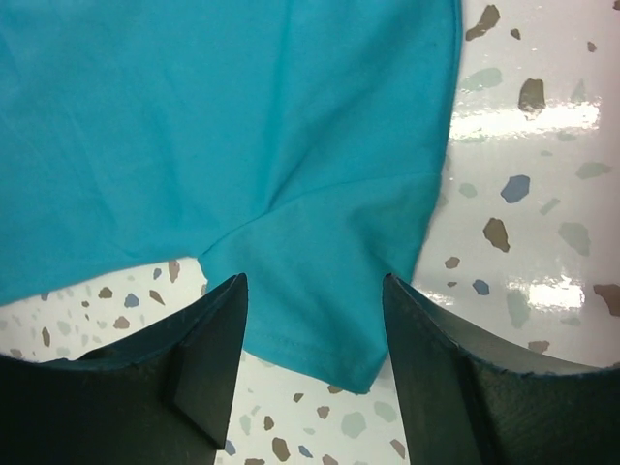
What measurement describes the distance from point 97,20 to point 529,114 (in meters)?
0.320

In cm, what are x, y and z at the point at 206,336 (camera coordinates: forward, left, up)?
(9.5, 2.8, -2.4)

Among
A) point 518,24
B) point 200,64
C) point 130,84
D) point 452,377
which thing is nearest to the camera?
point 452,377

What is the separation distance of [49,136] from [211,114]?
0.181 metres

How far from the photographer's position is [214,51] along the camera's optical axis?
259 millimetres

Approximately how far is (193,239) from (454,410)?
24.1 cm

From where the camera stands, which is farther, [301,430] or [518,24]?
[301,430]

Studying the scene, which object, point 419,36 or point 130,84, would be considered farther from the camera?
point 130,84

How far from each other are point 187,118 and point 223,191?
0.061 meters

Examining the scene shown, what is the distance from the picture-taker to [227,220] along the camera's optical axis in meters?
0.266

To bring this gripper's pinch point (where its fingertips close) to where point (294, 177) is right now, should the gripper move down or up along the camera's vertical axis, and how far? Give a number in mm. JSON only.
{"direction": "up", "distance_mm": 57}

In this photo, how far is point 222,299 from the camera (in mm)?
113

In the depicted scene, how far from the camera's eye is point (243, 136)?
0.257 m

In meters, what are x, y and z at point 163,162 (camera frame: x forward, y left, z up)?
(0.290, 0.118, 0.058)

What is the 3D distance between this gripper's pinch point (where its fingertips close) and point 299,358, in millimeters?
95

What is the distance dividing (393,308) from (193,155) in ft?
0.677

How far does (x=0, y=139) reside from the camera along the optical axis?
0.366m

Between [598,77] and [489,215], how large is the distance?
0.080m

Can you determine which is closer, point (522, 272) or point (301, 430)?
point (522, 272)

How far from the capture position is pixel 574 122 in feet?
0.609

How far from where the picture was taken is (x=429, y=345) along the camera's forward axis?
8.8cm

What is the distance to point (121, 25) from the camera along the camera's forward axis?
0.289m

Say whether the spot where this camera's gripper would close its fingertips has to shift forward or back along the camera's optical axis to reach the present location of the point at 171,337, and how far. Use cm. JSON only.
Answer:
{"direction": "back", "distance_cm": 6.4}

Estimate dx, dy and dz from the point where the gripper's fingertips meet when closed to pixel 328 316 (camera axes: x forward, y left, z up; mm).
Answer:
(88, -8, -31)

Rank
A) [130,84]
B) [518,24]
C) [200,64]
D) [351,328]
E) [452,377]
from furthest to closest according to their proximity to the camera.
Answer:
[130,84] → [200,64] → [351,328] → [518,24] → [452,377]

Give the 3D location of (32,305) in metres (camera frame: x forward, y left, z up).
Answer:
(0.387, 0.294, -0.069)

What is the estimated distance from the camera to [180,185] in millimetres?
284
